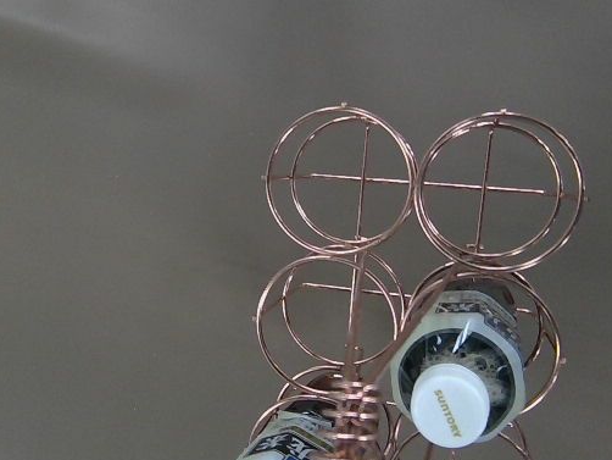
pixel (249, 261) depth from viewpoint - 0.560 meters.
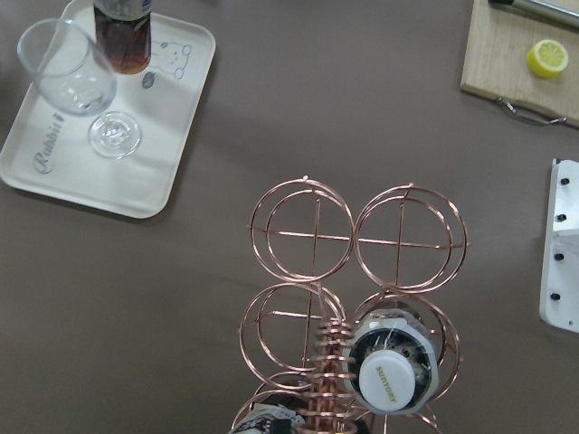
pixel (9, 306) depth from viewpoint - 0.512 meters.
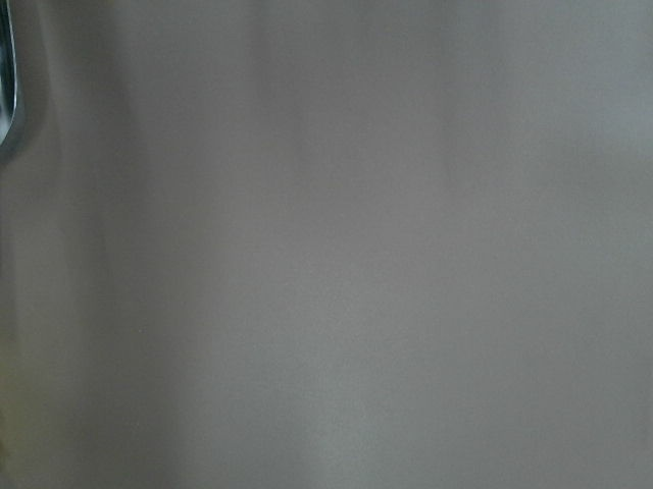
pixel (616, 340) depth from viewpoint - 0.353 meters.
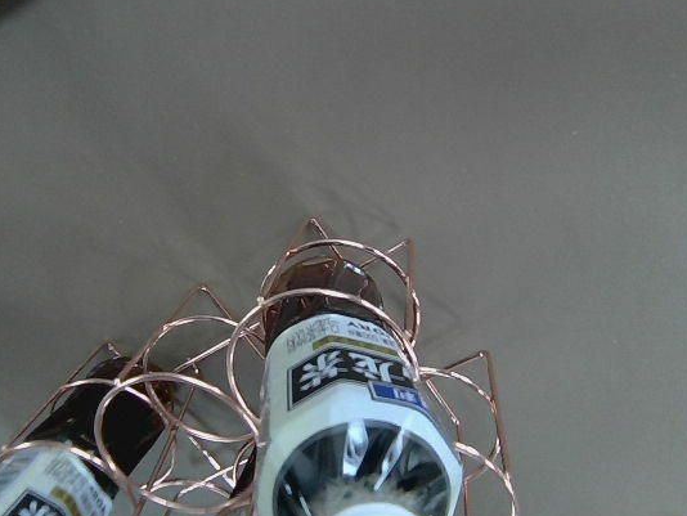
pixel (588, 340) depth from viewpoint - 0.388 meters.
